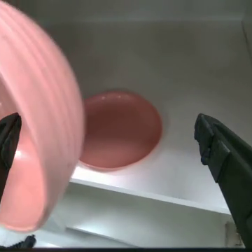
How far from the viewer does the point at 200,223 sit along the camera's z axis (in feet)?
1.763

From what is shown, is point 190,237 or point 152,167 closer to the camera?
point 152,167

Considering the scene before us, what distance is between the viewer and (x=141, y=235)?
1.755 ft

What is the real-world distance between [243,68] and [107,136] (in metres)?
0.275

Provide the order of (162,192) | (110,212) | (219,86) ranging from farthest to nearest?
(110,212)
(219,86)
(162,192)

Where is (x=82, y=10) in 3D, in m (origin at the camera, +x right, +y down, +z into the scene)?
(-0.115, -0.309, 0.601)

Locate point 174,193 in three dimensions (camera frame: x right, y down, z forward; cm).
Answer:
(6.1, 8.9, 30.9)

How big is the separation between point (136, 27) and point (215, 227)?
0.490 metres

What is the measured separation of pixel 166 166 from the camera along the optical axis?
1.088 feet

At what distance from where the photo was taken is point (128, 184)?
0.318 m

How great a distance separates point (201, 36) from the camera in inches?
20.18

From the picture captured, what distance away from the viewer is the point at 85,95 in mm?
433

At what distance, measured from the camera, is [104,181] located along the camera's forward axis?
12.73 inches

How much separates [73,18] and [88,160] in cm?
45.1

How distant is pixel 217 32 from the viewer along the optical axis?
0.518 metres

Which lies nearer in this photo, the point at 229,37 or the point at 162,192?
the point at 162,192

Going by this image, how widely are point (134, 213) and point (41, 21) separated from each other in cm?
57.3

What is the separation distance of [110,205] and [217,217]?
24.4 cm

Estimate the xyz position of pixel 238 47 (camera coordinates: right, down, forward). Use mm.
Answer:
(217, -153, 476)

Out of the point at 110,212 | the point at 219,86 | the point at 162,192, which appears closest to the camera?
the point at 162,192

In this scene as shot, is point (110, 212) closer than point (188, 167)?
No

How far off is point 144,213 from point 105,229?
0.102m

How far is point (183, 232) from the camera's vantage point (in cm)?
53.2
